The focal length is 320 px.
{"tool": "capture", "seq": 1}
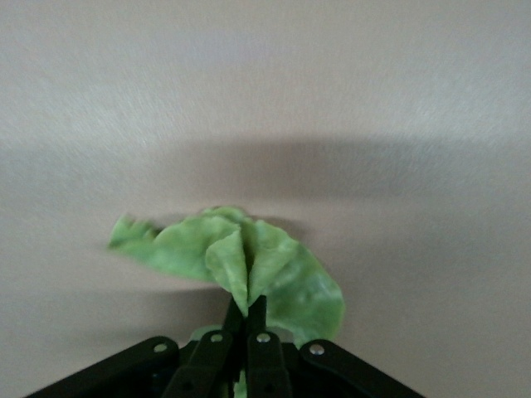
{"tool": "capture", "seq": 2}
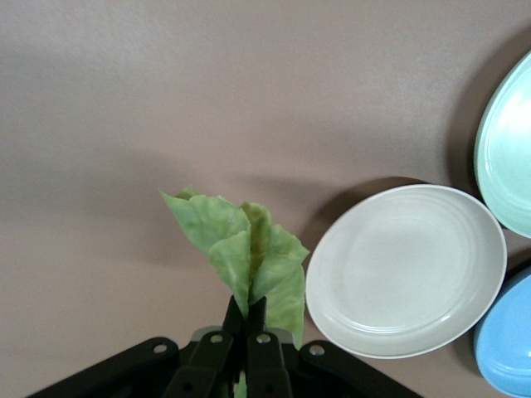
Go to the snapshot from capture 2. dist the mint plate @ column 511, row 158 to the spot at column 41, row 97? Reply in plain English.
The distance from the mint plate @ column 511, row 158 to the spot at column 41, row 97 is 413 mm.
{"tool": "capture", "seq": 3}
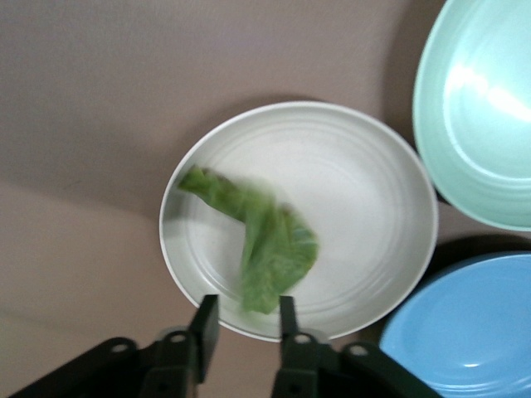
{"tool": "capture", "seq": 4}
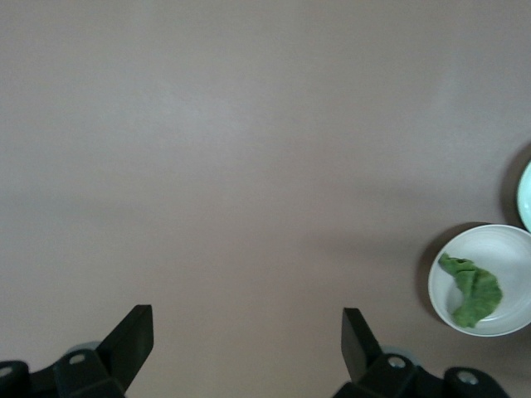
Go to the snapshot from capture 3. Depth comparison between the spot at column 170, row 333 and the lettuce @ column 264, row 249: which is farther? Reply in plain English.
Of the spot at column 170, row 333 and the lettuce @ column 264, row 249, the camera is farther from the lettuce @ column 264, row 249.
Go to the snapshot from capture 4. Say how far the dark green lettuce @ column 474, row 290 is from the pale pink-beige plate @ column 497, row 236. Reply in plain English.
Taking depth into account, the dark green lettuce @ column 474, row 290 and the pale pink-beige plate @ column 497, row 236 are 98 mm apart.
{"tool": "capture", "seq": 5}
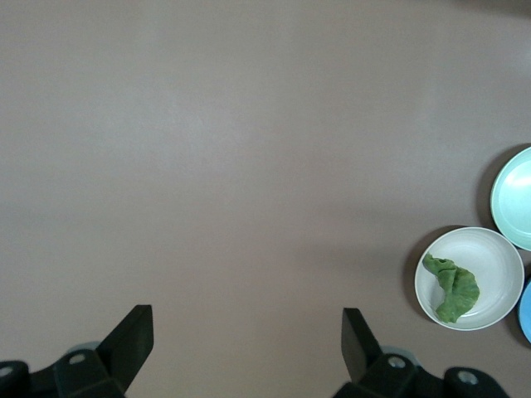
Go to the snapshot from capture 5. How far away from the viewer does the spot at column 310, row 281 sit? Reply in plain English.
The scene depth at the spot at column 310, row 281 is 620 mm.
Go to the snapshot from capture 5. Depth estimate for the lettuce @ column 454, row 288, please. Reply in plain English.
The lettuce @ column 454, row 288 has a depth from the camera of 584 mm.
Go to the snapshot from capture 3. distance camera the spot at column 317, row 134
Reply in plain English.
From the lens, the spot at column 317, row 134 is about 210 mm away.
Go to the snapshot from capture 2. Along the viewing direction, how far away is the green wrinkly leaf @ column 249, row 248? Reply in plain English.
The camera sees the green wrinkly leaf @ column 249, row 248 at a depth of 147 mm.
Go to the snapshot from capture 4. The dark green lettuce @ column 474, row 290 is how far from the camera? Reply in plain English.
The dark green lettuce @ column 474, row 290 is at a depth of 532 mm.
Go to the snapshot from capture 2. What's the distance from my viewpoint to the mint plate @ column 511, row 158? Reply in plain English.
From the lens, the mint plate @ column 511, row 158 is about 290 mm away.
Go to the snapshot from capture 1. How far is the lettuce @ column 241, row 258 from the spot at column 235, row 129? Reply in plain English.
In the real scene, the lettuce @ column 241, row 258 and the spot at column 235, row 129 are separated by 60 mm, point to point.
